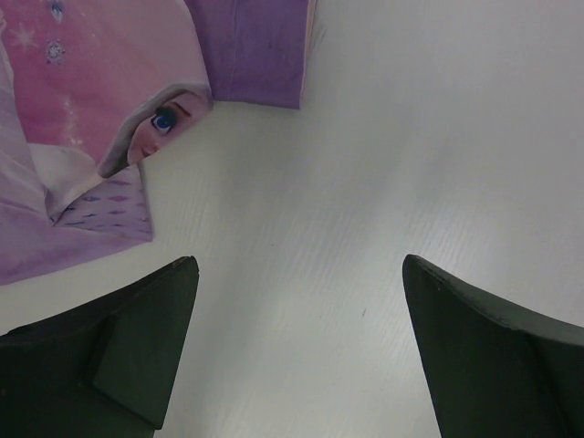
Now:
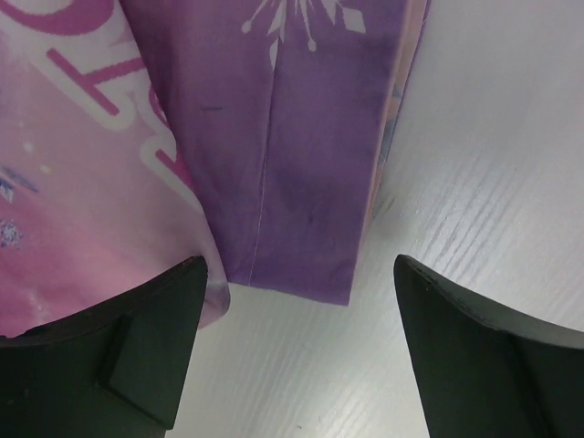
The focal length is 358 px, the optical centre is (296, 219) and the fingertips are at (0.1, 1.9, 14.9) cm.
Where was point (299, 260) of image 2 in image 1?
[263, 76]
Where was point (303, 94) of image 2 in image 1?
out of view
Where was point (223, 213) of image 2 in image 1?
[210, 47]
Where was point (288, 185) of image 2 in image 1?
[254, 22]
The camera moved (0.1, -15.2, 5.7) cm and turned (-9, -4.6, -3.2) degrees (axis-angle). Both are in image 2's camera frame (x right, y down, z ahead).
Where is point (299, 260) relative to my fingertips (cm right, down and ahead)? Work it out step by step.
Same point in image 1: (263, 76)
Lens distortion: small
Without the rotation = (263, 76) rotated by (9, 4.6, 3.2) degrees = (301, 5)
Parallax in y = 5 - 260 = -255 px
Pixels from centre = 5 - 219 = -214 px
Depth = (focal length * move down - pixels from centre * move ahead) / parallax = (358 * (-15.2) - (-214) * 5.7) / (-255) = (-5441.6 - (-1219.8)) / (-255) = -4221.8 / (-255) = 16.6 cm
Right of the camera = (x - centre x) * depth / focal length = (299 - 296) * 16.6 / 358 = 0.1 cm
Down from the camera = (y - centre y) * depth / focal length = (260 - 219) * 16.6 / 358 = 1.9 cm
Offset = (right, down, depth) - fingertips = (0.1, 1.9, 16.6) - (0.1, 1.9, 14.9) = (0.0, 0.0, 1.7) cm
Would closing now pinch that exact spot? maybe
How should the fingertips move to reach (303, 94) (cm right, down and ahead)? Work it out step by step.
Same point in image 1: out of view, so can't triangulate
Depth ≈ 14.3 cm
Right of the camera = (x - centre x) * depth / focal length = (303 - 296) * 14.3 / 358 = 0.3 cm
Down from the camera = (y - centre y) * depth / focal length = (94 - 219) * 14.3 / 358 = -5.0 cm
Offset = (right, down, depth) - fingertips = (0.3, -5.0, 14.3) - (0.1, 1.9, 14.9) = (0.2, -6.9, -0.6) cm
Would closing now pinch that exact spot? no
